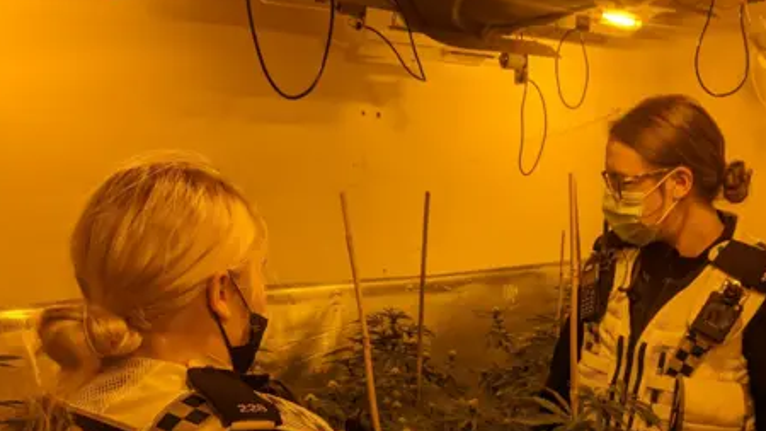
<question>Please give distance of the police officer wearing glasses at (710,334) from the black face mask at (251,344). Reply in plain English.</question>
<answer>approx 0.77 m</answer>
